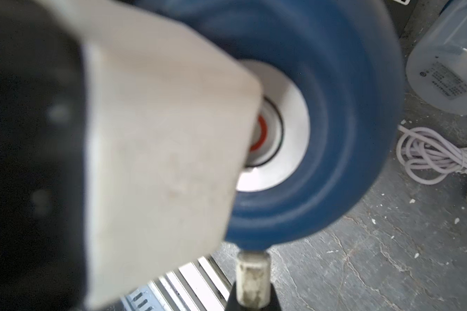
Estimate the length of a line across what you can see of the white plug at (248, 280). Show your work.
Real size ≈ 1.1 cm
Endpoints: (235, 280), (270, 280)
Size in pixels = 270 - 235 = 35 px
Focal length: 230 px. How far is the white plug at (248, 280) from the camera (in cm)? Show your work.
Depth = focal length * real size / size in pixels = 230 * 1.1 / 35 = 7.2 cm
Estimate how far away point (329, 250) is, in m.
0.286
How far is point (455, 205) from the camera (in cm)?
26.5
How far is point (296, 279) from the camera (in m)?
0.293
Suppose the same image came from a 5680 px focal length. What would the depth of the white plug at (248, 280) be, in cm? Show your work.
Depth = focal length * real size / size in pixels = 5680 * 1.1 / 35 = 178.5 cm
